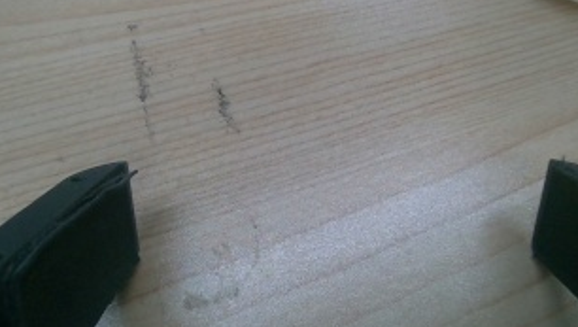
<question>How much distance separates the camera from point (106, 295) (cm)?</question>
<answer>I'd say 7.4 cm.</answer>
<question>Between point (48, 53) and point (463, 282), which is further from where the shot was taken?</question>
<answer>Point (48, 53) sits farther back.</answer>
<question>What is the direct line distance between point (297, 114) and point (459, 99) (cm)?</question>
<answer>Best guess: 4.6 cm.</answer>
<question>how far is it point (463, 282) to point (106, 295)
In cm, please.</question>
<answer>About 7.6 cm.</answer>
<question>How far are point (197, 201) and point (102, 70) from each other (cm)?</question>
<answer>Estimated: 5.2 cm.</answer>
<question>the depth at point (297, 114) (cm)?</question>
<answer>Depth: 11.4 cm.</answer>
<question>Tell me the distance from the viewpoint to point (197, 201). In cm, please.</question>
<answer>About 10.3 cm.</answer>
